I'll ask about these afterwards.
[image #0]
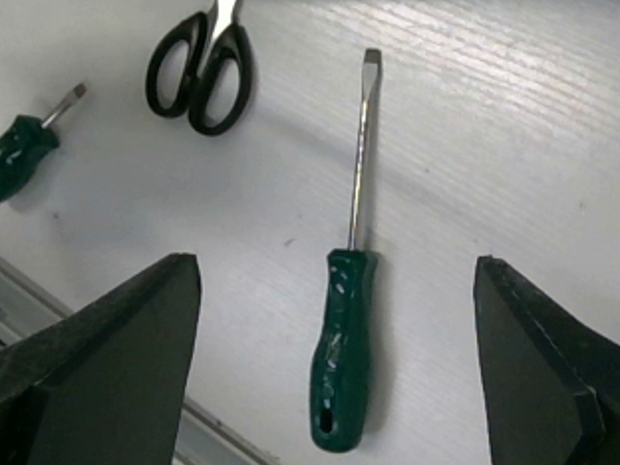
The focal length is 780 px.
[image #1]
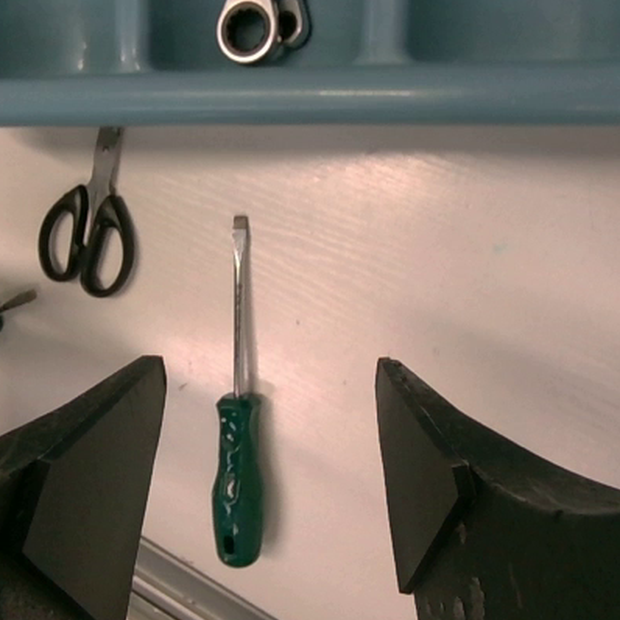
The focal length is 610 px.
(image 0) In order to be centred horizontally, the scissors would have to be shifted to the right.
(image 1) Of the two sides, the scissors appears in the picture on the left.
